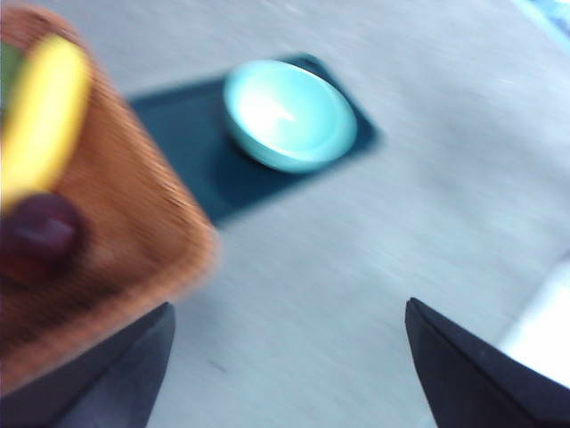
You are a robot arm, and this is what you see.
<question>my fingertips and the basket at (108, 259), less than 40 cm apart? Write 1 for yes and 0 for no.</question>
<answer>1</answer>
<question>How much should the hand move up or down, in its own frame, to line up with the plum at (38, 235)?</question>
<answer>Down: 3.0 cm.</answer>
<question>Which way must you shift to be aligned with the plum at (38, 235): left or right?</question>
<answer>Left.</answer>
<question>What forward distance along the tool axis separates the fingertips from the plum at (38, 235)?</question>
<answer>Approximately 12.8 cm.</answer>
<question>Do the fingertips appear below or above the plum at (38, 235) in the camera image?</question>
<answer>Below.</answer>
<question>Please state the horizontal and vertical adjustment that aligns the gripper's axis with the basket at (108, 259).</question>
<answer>Left: 14.6 cm / down: 7.4 cm.</answer>
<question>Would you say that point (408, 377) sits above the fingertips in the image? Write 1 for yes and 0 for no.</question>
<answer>0.</answer>
